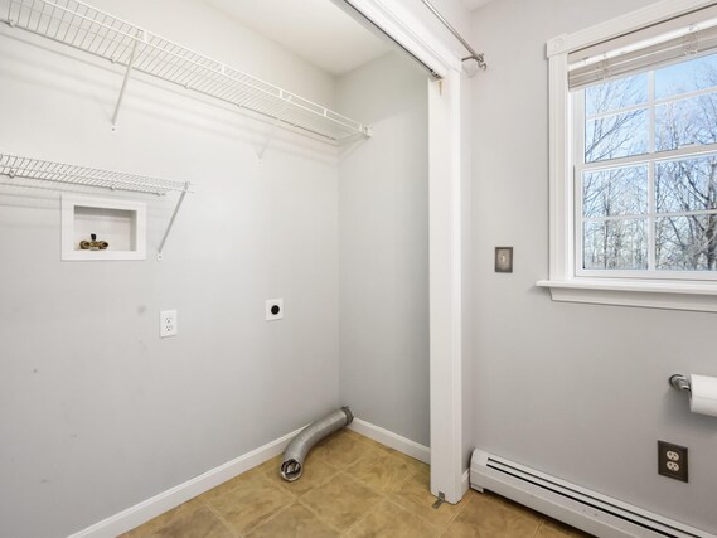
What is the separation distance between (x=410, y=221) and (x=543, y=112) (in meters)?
0.86

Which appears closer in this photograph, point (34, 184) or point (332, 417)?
point (34, 184)

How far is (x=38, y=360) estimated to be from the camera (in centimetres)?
128

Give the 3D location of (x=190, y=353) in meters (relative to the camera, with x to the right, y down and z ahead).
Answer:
(-0.85, 0.43, 1.70)

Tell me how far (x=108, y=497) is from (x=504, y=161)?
7.82 feet

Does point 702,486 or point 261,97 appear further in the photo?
point 261,97

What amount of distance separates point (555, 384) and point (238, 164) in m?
1.97

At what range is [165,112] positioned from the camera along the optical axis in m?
1.60

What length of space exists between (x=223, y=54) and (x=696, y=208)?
7.52ft

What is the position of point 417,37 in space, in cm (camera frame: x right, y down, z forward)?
(25, -97, 142)

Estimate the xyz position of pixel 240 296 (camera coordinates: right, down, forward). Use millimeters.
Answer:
(-670, 156, 1910)

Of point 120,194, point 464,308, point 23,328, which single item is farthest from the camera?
point 464,308

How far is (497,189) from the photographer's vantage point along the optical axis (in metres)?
1.76

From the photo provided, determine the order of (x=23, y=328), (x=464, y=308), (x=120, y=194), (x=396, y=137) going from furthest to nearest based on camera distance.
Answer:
1. (x=396, y=137)
2. (x=464, y=308)
3. (x=120, y=194)
4. (x=23, y=328)

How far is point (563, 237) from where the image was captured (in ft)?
5.21

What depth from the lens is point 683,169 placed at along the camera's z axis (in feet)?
4.69

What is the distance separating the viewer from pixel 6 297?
1211 millimetres

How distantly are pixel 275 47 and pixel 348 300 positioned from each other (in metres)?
1.66

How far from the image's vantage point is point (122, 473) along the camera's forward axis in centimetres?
149

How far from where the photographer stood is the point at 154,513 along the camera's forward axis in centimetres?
157

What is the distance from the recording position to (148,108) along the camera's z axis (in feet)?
5.05

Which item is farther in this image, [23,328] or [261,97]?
[261,97]

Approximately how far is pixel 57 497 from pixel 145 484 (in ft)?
1.06
